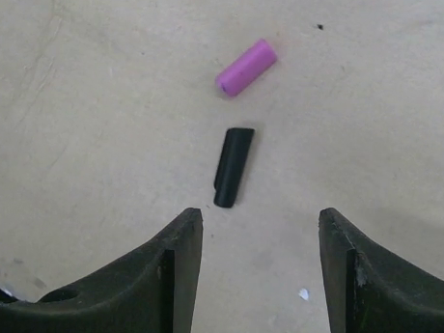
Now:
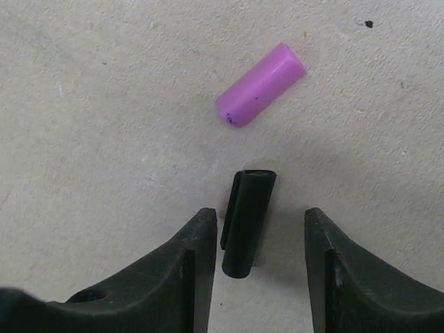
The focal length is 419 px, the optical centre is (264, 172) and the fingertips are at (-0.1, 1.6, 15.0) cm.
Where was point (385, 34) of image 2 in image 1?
[331, 33]
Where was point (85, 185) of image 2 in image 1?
[120, 141]
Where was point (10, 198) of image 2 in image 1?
[65, 151]
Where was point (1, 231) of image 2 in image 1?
[55, 177]
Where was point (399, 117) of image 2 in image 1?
[341, 91]
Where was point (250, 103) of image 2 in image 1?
[238, 77]
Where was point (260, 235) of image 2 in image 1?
[244, 178]
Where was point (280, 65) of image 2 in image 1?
[259, 50]
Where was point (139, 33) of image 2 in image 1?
[167, 33]
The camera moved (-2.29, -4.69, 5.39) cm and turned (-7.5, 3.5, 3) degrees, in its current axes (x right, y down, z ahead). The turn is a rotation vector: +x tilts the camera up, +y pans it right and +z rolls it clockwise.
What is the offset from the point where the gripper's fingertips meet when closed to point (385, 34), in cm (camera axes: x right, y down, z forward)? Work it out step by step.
Match in image 1: (331, 33)
Lens distortion: small
Corrected for the turn = (331, 33) rotated by (7.5, -3.5, -3) degrees = (299, -33)
Disparity in x = 299 - 385 = -86 px
Pixels from centre = 299 - 264 = 35 px
Depth = (focal length * move right - pixels from centre * move ahead) / disparity = (419 * (-2.29) - 35 * 5.39) / (-86) = (-959.51 - 188.65) / (-86) = -1148.16 / (-86) = 13.4 cm
Right of the camera = (x - centre x) * depth / focal length = (385 - 264) * 13.4 / 419 = 3.9 cm
Down from the camera = (y - centre y) * depth / focal length = (34 - 172) * 13.4 / 419 = -4.4 cm
Offset = (right, down, depth) - fingertips = (3.9, -4.4, 13.4) - (-0.1, 1.6, 15.0) = (4.0, -6.0, -1.6) cm
Is that point where the fingertips would close? no
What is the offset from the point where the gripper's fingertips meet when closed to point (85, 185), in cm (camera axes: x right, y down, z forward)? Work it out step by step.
Match in image 1: (120, 141)
Lens distortion: small
Corrected for the turn = (120, 141) rotated by (7.5, -3.5, -3) degrees = (85, 92)
Disparity in y = 92 - 185 = -93 px
Pixels from centre = 92 - 172 = -80 px
Depth = (focal length * move down - pixels from centre * move ahead) / disparity = (419 * (-4.69) - (-80) * 5.39) / (-93) = (-1965.11 - (-431.2)) / (-93) = -1533.91 / (-93) = 16.5 cm
Right of the camera = (x - centre x) * depth / focal length = (85 - 264) * 16.5 / 419 = -7.0 cm
Down from the camera = (y - centre y) * depth / focal length = (185 - 172) * 16.5 / 419 = 0.5 cm
Offset = (right, down, depth) - fingertips = (-7.0, 0.5, 16.5) - (-0.1, 1.6, 15.0) = (-6.9, -1.1, 1.5) cm
Is that point where the fingertips would close? no
